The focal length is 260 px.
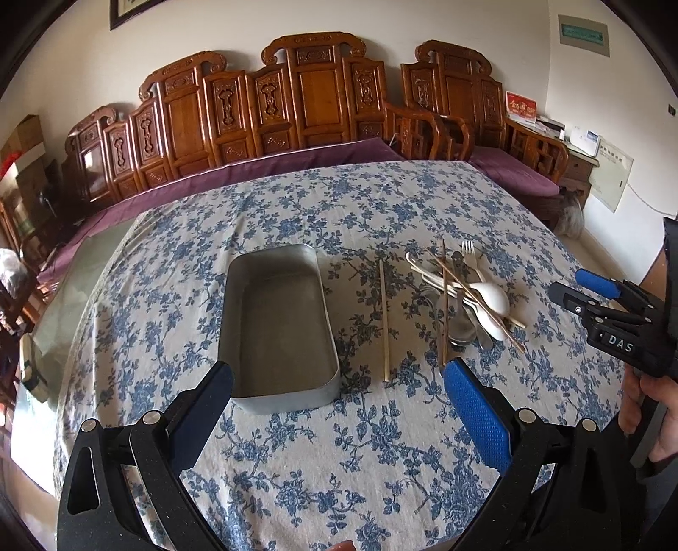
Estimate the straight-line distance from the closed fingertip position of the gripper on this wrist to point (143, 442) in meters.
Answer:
0.099

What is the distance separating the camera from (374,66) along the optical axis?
962 mm

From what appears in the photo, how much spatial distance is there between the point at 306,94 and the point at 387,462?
1400 millimetres

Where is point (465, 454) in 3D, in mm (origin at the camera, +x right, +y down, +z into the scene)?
(130, 170, 204)

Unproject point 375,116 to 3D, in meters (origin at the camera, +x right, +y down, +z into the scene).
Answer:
(0.188, -0.881, 1.118)

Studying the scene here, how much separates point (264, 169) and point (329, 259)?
0.802 metres

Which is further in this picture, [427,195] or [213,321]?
[427,195]

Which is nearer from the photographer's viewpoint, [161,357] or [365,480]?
[365,480]

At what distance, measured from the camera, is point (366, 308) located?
342 millimetres

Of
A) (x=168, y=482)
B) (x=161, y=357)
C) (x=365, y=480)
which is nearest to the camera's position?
(x=168, y=482)

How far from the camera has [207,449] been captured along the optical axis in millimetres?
218

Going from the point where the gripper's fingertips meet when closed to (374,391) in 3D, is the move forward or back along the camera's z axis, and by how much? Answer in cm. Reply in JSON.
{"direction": "forward", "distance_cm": 13.4}

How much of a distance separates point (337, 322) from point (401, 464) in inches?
7.40

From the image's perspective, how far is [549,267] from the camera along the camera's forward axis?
14.80 inches

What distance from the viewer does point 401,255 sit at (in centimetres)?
40.9

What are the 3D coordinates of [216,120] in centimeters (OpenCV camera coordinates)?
(-61.1, -84.5, 100.2)

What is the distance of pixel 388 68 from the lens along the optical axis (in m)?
0.999

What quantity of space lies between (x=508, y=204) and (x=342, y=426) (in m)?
0.622

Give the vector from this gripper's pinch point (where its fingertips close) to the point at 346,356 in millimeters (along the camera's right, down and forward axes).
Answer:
(9, 44, 165)

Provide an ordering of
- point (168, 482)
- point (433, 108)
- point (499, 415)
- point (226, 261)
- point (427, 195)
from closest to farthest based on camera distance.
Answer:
1. point (168, 482)
2. point (499, 415)
3. point (226, 261)
4. point (427, 195)
5. point (433, 108)

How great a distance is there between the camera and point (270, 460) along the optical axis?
0.214 metres

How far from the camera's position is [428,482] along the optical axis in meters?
0.190

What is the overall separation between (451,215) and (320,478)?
50.9cm

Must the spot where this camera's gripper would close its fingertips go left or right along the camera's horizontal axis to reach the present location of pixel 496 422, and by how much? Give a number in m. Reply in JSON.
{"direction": "right", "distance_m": 0.052}

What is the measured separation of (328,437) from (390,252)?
0.956ft

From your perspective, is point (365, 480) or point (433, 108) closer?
point (365, 480)

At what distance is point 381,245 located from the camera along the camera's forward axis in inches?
16.87
